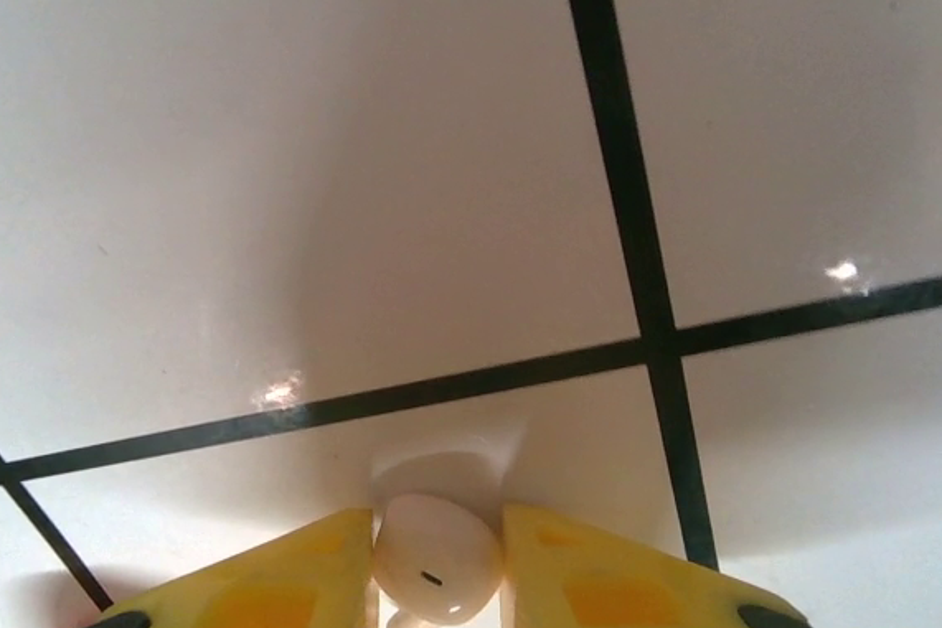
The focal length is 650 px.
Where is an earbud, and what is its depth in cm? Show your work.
Position in the image: (436, 553)
Edges: (423, 496), (451, 623)
Size in the image = √((451 − 423)² + (623 − 496)²) = 130 px
True size ≈ 1.7 cm
Depth = focal length × true size ÷ size in the image = 650 × 1.7 ÷ 130 = 8.5 cm
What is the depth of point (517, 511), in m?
0.086
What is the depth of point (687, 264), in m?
0.071
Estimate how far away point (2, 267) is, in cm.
8.3
